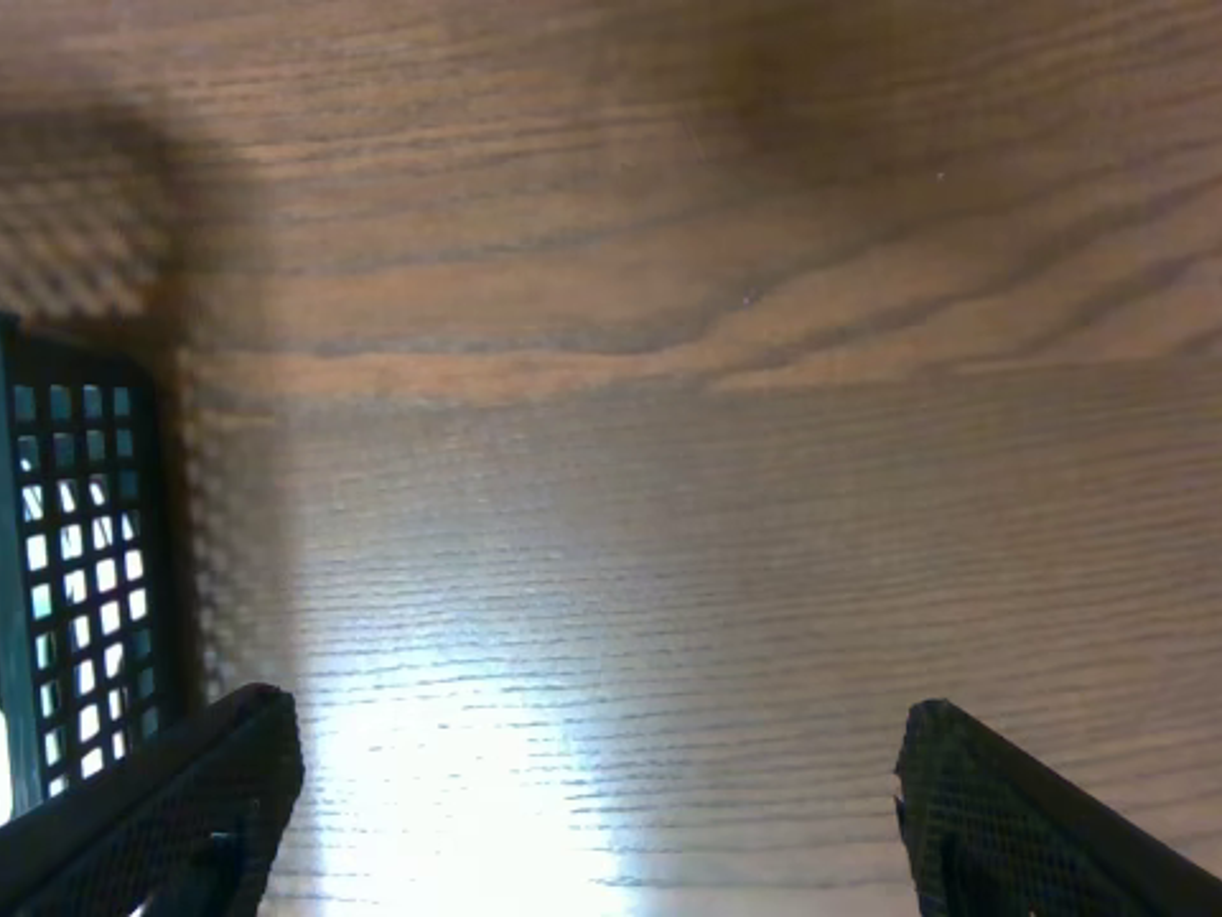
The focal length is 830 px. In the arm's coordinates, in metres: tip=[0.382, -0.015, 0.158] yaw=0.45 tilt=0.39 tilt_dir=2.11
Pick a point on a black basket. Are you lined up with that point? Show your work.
Black basket: pixel (110, 648)
Where the gripper would land: (614, 547)
Error right in the image ≈ -0.140 m
Error up in the image ≈ -0.026 m
Image right, in the arm's axes = (cos(yaw), sin(yaw)) = (cos(0.45), sin(0.45)) = (0.900, 0.435)
Image up, in the arm's axes = (-sin(yaw), cos(yaw)) = (-0.435, 0.900)
Move = error right · image right + error up · image up = -0.140 · (0.900, 0.435) + (-0.026) · (-0.435, 0.900) = (-0.115, -0.084) m
New position = tip + move = (0.382, -0.015) + (-0.115, -0.084) = (0.267, -0.099) m
Length of the move = √((-0.115)² + (-0.084)²) = 0.142 m
Lined up (within 0.02 m)? 0.142 ≥ 0.02, so no
